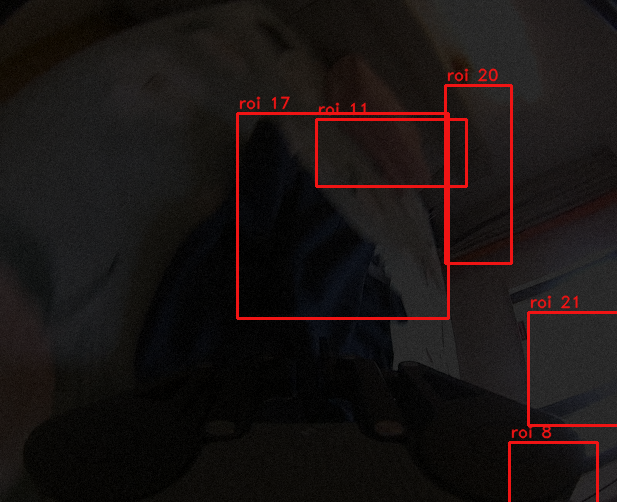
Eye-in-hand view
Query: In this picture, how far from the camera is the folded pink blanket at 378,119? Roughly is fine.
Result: I'd estimate 990 millimeters.
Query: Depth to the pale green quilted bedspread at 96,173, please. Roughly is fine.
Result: 213 millimeters or so.
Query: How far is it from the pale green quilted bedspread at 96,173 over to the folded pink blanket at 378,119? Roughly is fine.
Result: Straight line: 1037 millimeters.
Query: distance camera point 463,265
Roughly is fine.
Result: It's 2269 millimeters away.
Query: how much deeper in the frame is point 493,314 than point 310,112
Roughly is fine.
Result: It's 1189 millimeters deeper.
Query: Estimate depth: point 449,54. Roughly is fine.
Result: Around 1240 millimeters.
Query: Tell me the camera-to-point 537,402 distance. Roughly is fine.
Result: Depth: 1473 millimeters.
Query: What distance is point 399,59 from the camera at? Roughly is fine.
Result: Estimated at 1185 millimeters.
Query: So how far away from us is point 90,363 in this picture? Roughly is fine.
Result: 169 millimeters.
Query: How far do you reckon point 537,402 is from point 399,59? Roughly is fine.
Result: I get 2426 millimeters.
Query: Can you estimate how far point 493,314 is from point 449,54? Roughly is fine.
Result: About 1910 millimeters.
